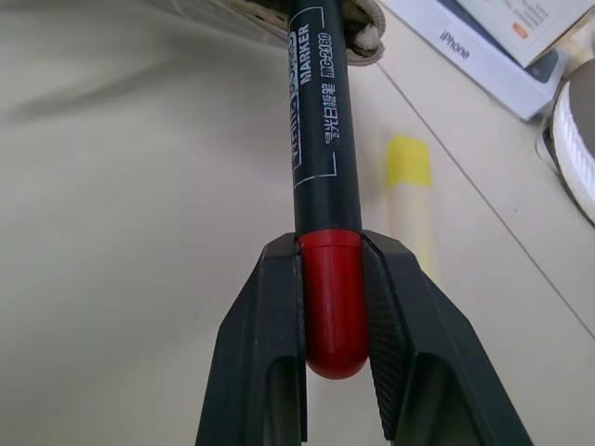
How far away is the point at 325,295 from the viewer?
0.267 ft

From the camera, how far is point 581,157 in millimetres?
278

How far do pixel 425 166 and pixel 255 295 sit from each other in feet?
0.605

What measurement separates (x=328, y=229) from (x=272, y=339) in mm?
36

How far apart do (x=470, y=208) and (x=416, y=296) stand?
0.204 m

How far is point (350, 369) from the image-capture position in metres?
0.078

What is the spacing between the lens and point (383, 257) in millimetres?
77

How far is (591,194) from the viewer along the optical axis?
0.906ft

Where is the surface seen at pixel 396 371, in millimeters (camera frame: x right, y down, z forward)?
(18, 25, 62)

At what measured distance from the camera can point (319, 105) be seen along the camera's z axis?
0.100m

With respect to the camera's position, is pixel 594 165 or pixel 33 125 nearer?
pixel 33 125

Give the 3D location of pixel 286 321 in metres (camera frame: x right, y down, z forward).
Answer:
(-0.001, 0.017, 0.062)

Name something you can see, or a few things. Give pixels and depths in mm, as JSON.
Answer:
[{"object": "marker", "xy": [330, 297], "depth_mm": 81}]

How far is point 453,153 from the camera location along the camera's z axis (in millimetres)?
264

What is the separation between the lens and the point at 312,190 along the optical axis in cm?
9.3

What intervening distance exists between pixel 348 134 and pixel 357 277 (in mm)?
40

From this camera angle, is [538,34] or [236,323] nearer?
[236,323]
